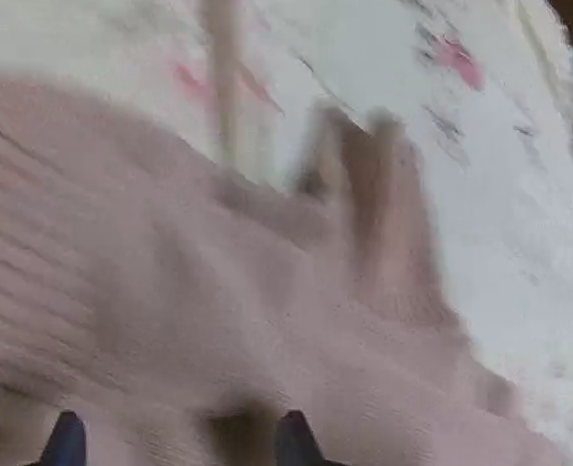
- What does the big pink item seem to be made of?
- soft knitted fabric
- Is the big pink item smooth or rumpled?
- The big pink item is rumpled.
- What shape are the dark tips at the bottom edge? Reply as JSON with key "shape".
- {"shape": "tapered"}
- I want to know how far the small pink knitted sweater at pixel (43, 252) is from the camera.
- 16.7cm
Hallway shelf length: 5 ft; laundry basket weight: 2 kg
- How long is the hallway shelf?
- The hallway shelf is 5 ft long.
